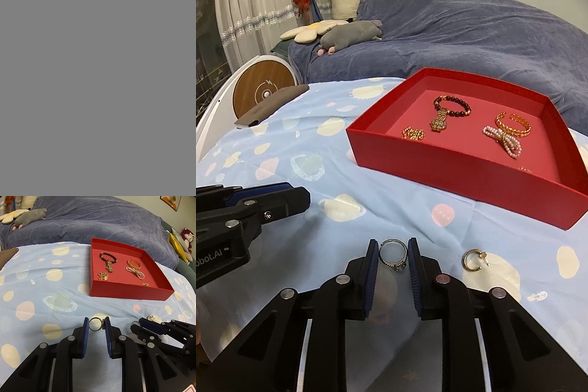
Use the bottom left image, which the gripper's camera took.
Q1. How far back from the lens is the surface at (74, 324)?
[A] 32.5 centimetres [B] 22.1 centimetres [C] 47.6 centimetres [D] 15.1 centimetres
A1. [D]

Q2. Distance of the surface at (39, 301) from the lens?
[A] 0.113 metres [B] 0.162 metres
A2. [B]

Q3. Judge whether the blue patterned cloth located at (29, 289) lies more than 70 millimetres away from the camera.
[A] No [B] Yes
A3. [B]

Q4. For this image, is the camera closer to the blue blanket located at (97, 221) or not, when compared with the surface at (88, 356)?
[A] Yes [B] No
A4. [B]

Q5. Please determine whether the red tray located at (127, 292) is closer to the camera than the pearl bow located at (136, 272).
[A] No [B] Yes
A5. [B]

